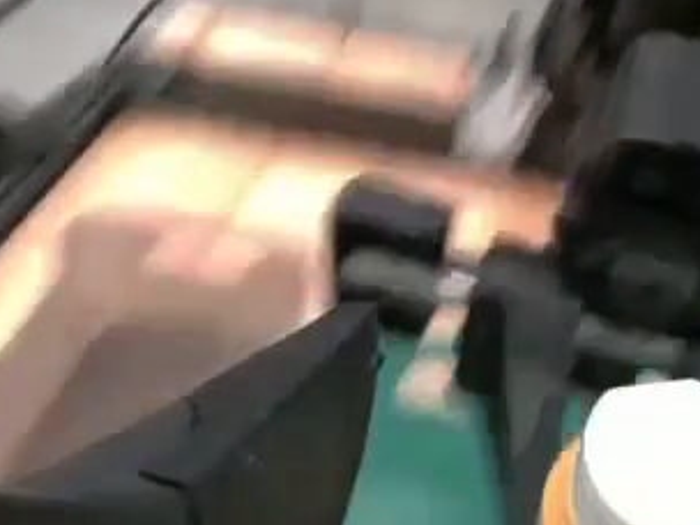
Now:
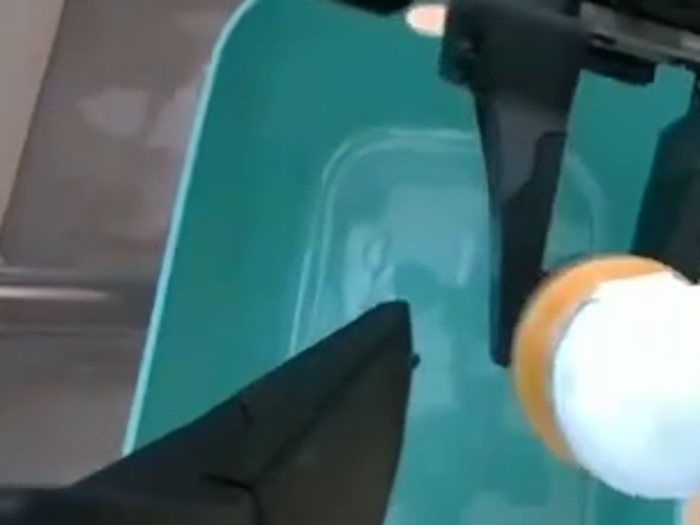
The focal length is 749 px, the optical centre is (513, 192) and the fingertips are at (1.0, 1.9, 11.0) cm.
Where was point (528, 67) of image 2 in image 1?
[535, 339]
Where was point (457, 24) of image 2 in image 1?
[477, 313]
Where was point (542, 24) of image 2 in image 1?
[545, 304]
